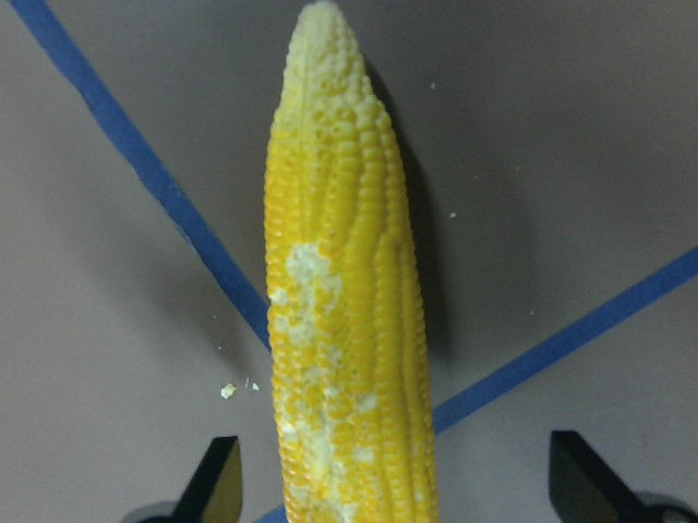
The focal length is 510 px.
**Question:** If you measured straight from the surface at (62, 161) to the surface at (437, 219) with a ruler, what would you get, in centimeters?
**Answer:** I get 13.3 centimeters.

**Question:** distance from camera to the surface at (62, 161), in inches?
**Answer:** Around 6.9 inches.

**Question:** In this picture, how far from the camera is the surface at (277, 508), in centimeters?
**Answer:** Looks like 20.3 centimeters.

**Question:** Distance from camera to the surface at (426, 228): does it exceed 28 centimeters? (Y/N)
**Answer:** N

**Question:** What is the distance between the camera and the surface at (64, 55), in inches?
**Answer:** 6.7 inches.

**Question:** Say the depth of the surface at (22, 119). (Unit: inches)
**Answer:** The depth is 6.8 inches.

